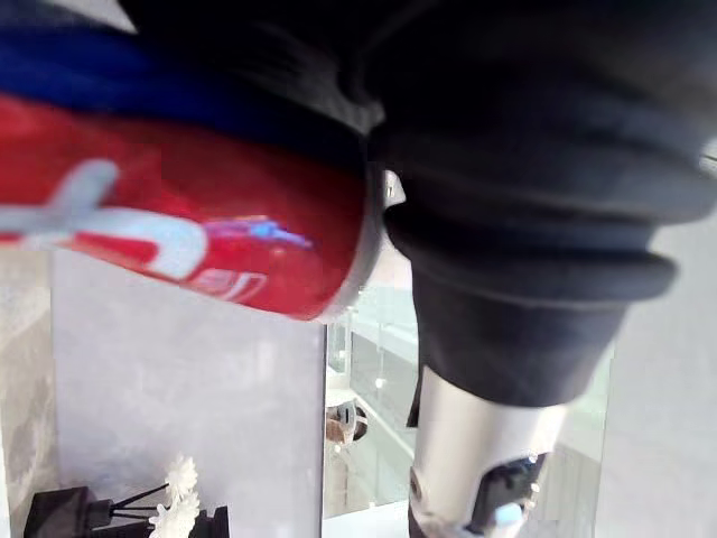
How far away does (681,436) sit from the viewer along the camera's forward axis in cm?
70.0

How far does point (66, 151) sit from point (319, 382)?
1.328 feet

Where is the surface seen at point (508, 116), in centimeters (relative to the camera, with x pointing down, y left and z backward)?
(-4.1, -3.5, -8.6)

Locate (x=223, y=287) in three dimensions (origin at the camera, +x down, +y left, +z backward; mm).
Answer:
(3, 52, -121)

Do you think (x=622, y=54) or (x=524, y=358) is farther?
(x=524, y=358)

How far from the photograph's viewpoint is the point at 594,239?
10.3cm

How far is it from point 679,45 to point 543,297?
0.069 m

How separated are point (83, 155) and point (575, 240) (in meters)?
0.136

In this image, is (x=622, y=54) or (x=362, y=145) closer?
(x=622, y=54)

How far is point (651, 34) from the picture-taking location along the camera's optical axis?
76 mm

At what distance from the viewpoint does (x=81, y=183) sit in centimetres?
8.7

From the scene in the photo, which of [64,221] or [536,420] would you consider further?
[536,420]

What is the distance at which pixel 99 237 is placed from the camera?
96mm

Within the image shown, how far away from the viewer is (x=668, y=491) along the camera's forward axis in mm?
710

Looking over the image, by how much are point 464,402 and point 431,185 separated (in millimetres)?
83

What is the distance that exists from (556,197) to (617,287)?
0.041 meters

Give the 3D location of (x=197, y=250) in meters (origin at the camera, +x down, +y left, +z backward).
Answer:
(-0.009, 0.054, -0.107)

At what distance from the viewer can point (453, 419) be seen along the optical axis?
0.454 feet

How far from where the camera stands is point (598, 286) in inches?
4.15

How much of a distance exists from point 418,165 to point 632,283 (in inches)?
3.09

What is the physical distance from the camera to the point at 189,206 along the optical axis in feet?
0.329
